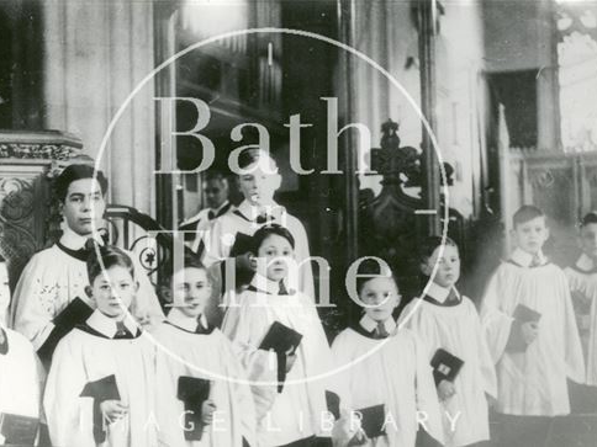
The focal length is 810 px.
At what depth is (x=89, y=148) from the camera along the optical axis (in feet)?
8.66

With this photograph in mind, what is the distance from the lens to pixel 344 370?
2.53m

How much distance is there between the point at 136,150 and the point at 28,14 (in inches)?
23.7

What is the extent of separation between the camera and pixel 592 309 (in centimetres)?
255

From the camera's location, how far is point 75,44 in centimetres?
267

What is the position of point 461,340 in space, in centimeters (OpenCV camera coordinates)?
(51, 36, 254)

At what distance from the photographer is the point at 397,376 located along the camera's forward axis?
99.3 inches

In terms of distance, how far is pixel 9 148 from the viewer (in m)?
2.66

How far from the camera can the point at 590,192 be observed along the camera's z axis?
2558mm

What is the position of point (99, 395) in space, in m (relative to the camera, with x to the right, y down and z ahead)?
(-0.63, 0.54, 2.53)

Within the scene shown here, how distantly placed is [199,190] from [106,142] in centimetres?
35

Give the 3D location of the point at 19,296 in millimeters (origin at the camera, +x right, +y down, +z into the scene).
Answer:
(-915, 238, 2625)

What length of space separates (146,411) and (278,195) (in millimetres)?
801

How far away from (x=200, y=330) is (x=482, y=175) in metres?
1.02

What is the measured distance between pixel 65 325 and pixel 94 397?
248mm

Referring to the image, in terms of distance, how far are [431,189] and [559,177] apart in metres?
0.40

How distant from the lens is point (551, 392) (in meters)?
2.54

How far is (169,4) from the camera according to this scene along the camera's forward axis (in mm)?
2670
